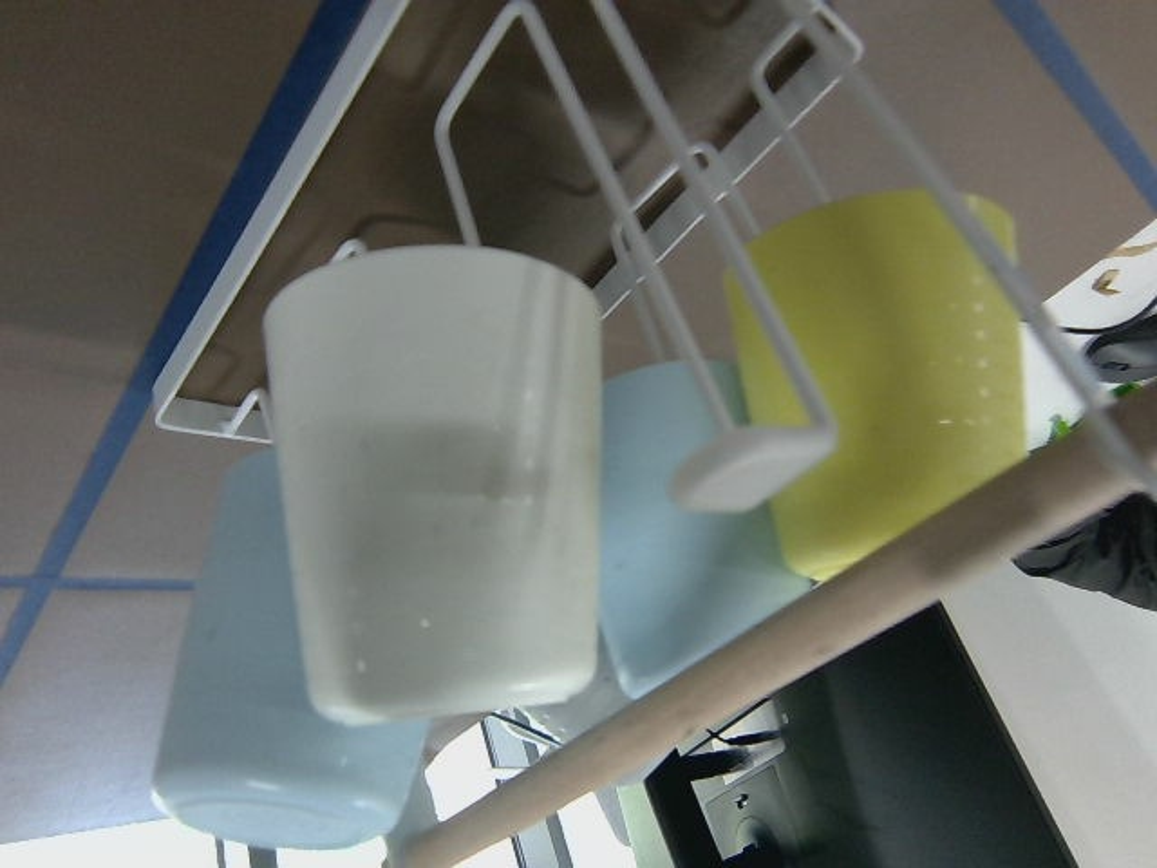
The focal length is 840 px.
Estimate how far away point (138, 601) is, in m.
0.404
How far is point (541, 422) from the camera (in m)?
0.161
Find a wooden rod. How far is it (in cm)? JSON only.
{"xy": [1062, 483], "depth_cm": 13.6}
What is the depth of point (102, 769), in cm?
56.6
